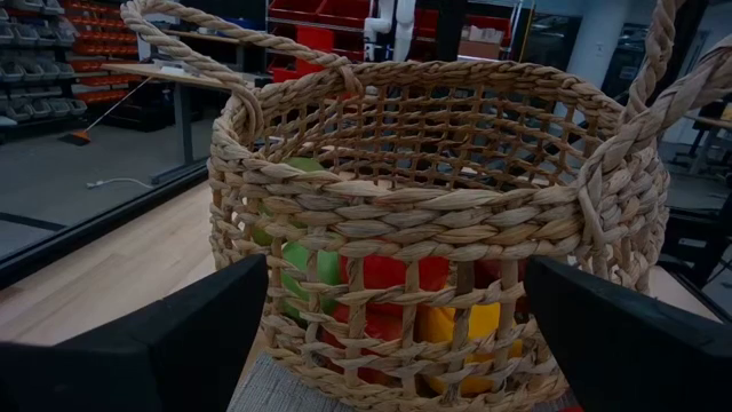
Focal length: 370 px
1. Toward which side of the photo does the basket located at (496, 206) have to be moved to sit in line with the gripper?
left
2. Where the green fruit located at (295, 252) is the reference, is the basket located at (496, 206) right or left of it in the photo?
right
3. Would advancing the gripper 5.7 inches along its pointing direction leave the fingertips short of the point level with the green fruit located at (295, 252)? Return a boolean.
False
